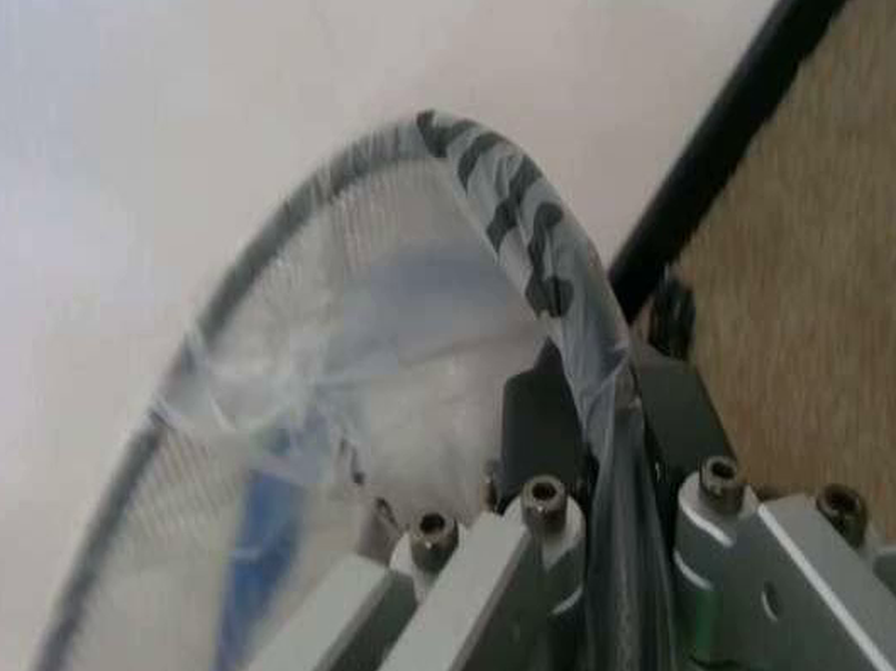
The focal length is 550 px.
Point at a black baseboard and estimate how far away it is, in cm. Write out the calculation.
Location: (768, 63)
Edges: (715, 103), (756, 130)
Size in pixels = √((756 − 715)² + (130 − 103)²) = 49 px
Physical size ≈ 4.0 cm
Depth = focal length × physical size ÷ size in pixels = 550 × 4.0 ÷ 49 = 44.9 cm
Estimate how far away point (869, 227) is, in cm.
35.5
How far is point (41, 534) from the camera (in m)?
0.401
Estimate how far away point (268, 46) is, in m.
0.301
